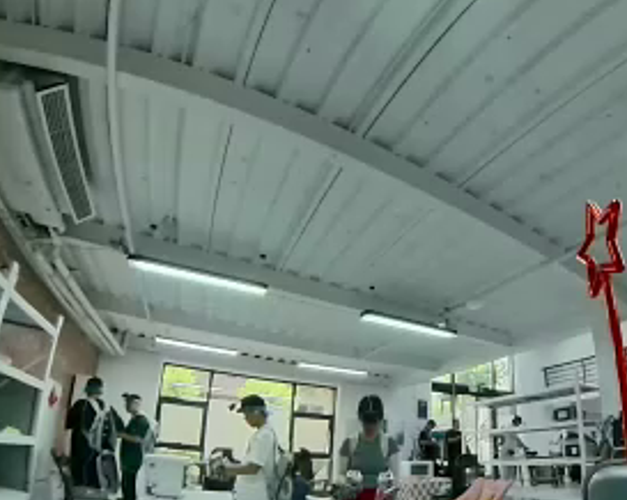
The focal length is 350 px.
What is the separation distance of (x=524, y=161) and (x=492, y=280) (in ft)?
5.86

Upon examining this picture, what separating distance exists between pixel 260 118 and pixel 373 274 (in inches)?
86.13

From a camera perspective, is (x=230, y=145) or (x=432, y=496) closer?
(x=230, y=145)

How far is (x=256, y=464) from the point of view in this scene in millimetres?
2326

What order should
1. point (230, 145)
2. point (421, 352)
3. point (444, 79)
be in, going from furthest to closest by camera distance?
point (421, 352) → point (230, 145) → point (444, 79)

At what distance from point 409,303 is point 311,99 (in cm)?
290.3

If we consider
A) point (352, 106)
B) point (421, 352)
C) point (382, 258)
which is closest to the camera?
point (352, 106)

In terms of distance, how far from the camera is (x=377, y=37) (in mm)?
1729

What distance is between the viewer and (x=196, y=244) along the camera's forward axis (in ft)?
12.36

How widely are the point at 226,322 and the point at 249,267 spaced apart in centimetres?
200.4

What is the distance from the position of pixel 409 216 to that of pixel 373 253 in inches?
26.98

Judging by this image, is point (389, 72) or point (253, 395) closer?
point (389, 72)

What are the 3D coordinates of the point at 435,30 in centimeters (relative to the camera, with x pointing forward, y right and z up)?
(160.6, 49.7, 111.4)

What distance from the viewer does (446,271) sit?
347.1 centimetres

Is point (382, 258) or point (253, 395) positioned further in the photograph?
point (382, 258)

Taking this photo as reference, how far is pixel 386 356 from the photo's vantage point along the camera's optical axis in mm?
5814

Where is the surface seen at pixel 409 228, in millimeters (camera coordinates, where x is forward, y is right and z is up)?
(2975, 803, 207)

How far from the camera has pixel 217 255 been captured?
3.89m

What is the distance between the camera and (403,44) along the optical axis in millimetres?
1719

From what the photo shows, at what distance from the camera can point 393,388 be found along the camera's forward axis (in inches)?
246.68

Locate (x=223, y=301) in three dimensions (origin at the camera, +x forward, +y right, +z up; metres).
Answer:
(4.924, -1.207, -0.654)

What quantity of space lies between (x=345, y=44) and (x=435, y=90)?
534 mm

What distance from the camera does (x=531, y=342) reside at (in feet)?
14.16
